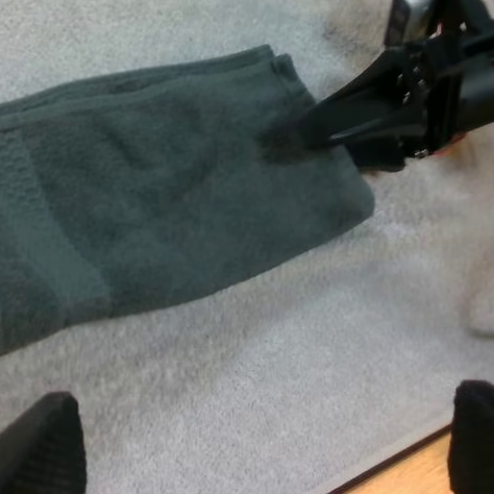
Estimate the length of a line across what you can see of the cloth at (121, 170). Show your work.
Actual size ≈ 14.6 cm
Endpoints: (94, 80), (162, 306)
Size in the image = √((162 - 94)² + (306 - 80)²) = 236 px
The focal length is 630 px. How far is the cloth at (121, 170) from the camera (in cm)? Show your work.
Distance = focal length · actual size / size in the image = 630 · 14.6 / 236 = 39.0 cm
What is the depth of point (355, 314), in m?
0.441
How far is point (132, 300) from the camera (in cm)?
36.0
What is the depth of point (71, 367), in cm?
33.3
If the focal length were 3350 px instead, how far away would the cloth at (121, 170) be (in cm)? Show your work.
Distance = focal length · actual size / size in the image = 3350 · 14.6 / 236 = 207.2 cm
